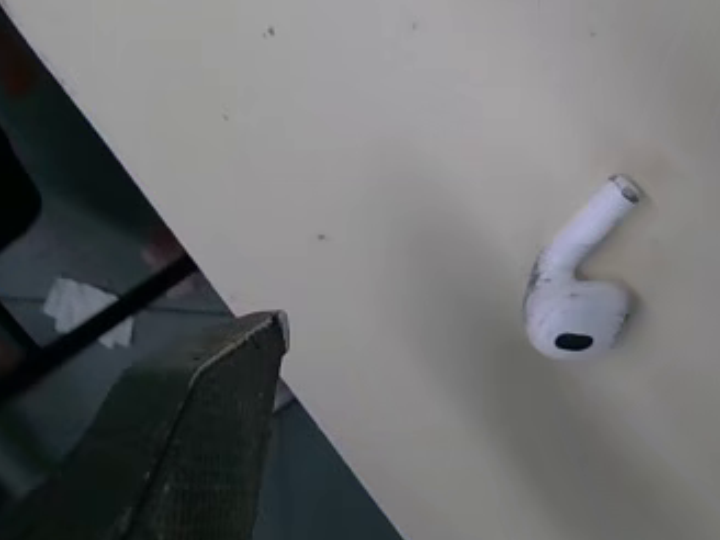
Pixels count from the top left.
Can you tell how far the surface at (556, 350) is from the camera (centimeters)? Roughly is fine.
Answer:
I'd estimate 15 cm.
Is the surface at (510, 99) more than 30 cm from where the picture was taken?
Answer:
nope
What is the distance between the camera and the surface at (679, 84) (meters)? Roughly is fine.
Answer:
Somewhere near 0.14 m.
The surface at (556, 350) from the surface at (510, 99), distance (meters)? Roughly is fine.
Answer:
approx 0.05 m
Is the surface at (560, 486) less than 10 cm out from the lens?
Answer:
nope
